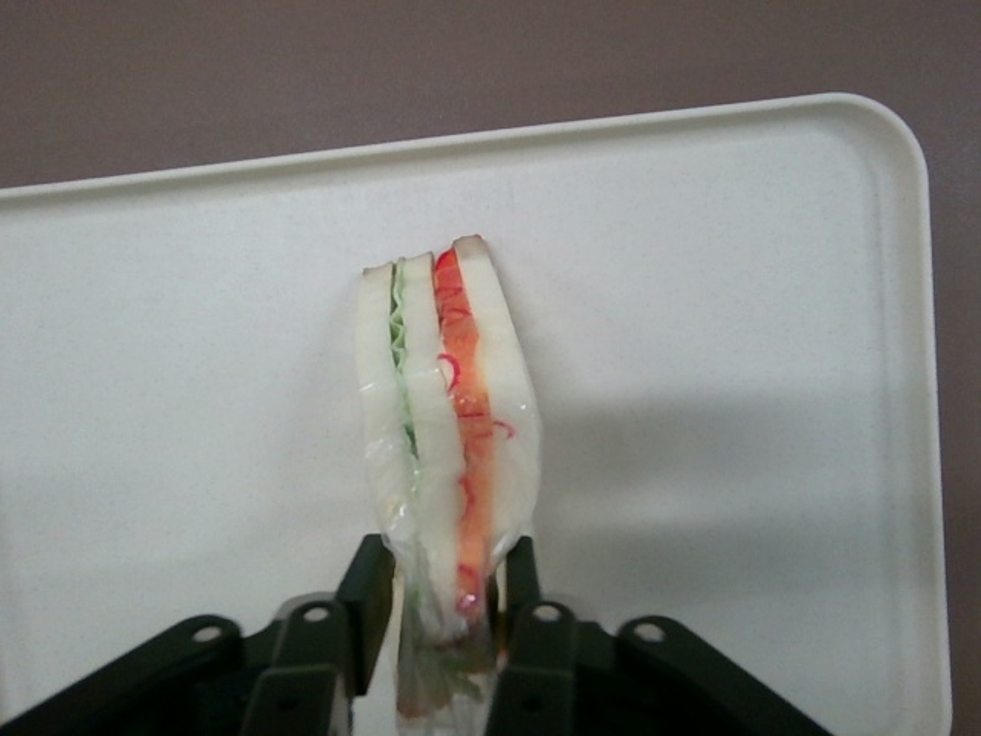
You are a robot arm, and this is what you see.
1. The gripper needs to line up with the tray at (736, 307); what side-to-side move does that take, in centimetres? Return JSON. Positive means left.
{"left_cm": -10.3}
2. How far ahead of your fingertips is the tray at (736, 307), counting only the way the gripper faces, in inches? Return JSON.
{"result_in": 2.8}
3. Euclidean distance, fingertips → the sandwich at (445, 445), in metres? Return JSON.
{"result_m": 0.035}
